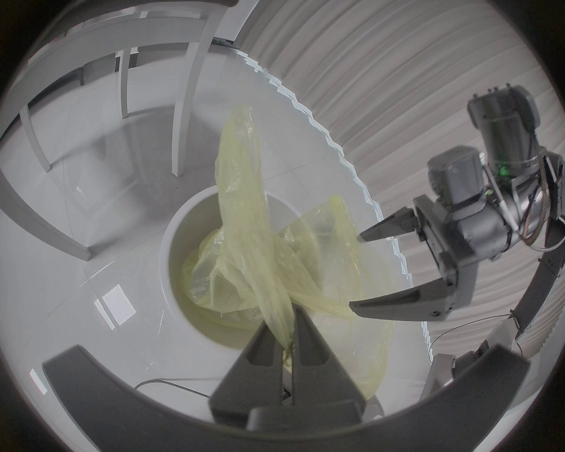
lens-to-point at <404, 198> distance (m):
0.97
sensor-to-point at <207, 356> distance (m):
0.28
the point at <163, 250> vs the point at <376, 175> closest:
point at <163, 250>
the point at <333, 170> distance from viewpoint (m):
0.95
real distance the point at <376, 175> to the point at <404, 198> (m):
0.28
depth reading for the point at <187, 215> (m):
0.16
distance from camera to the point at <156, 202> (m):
0.33
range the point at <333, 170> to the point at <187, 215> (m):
0.98
